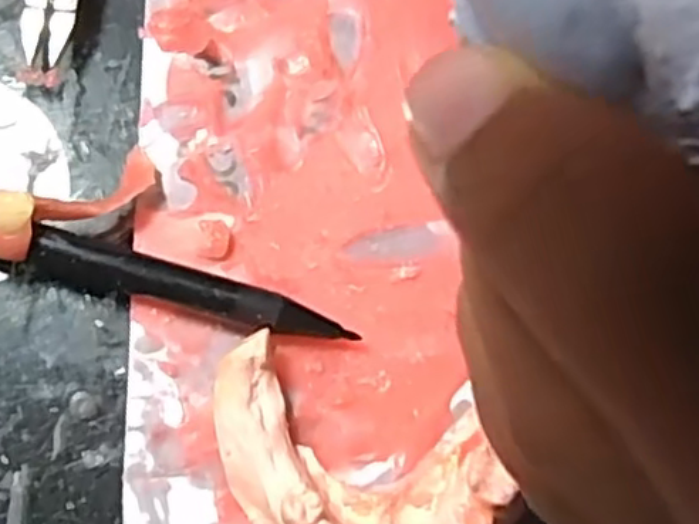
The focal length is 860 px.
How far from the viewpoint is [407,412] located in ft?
0.624

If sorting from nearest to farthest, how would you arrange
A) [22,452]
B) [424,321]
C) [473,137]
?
[473,137], [22,452], [424,321]

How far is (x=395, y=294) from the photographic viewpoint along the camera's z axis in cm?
19.4

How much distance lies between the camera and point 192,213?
189mm

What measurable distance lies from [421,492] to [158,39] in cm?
11.4

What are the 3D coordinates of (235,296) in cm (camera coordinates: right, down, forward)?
(-2.4, 0.7, 18.1)

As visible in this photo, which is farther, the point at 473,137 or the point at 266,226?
the point at 266,226

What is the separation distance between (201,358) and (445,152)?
0.122m

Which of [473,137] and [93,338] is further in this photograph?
[93,338]

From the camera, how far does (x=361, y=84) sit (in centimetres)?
20.1

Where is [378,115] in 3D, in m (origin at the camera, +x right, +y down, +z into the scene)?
(0.006, -0.033, 0.199)

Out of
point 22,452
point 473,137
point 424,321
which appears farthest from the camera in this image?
point 424,321

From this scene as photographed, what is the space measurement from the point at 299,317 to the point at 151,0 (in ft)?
0.269

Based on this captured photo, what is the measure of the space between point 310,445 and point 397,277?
1.60 inches

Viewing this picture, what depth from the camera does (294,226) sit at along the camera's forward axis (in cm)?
19.2

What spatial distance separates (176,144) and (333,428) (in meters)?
0.071

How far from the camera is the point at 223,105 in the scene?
19.6cm

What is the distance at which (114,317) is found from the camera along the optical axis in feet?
0.603

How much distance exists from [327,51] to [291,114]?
1.7 cm

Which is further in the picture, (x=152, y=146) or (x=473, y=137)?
(x=152, y=146)

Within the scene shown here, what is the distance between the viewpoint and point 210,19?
199 mm

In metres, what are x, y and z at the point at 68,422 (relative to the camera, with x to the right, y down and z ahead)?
(-0.060, 0.035, 0.177)

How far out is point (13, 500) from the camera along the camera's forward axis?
171 mm
